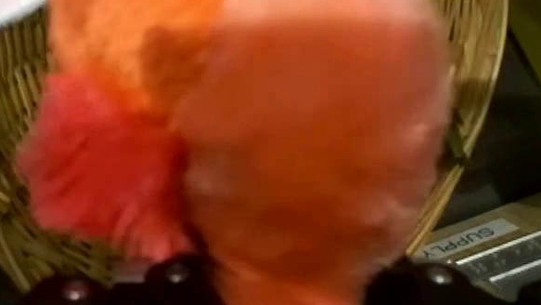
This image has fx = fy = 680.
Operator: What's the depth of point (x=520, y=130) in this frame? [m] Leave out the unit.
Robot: 0.305
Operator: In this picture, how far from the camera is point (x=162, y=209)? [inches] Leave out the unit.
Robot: 5.3
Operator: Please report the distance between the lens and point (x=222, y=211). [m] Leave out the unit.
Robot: 0.132
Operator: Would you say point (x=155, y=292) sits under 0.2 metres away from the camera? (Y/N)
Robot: Y.
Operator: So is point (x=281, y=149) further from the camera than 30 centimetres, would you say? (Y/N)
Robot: N.
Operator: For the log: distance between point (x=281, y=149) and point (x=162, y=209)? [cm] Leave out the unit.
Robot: 2.7
